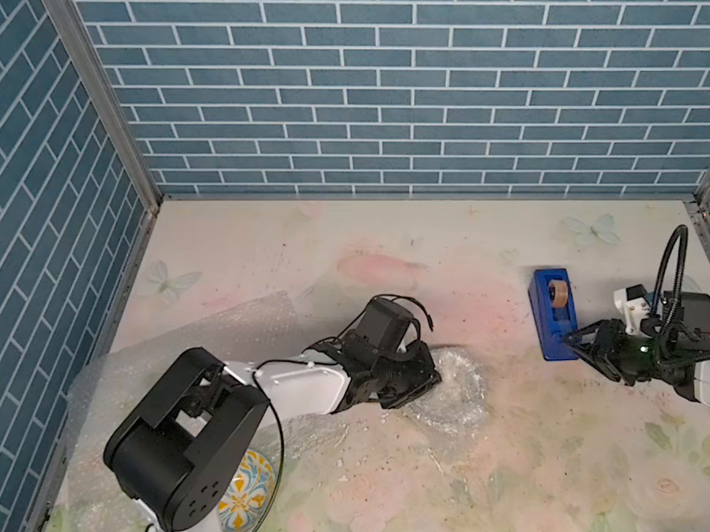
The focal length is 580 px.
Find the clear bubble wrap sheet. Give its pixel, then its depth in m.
(94, 522), 0.824 m
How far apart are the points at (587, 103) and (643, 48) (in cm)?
13.4
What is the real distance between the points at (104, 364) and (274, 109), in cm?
54.1
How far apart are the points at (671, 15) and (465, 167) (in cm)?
46.2
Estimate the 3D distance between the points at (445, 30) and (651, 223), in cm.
59.4
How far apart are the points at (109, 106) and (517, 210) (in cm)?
81.5
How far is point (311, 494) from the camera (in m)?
0.85
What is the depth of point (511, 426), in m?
0.92
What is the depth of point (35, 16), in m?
0.89
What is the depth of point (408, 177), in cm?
124.1
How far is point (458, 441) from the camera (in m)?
0.85
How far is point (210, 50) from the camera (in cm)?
100.3
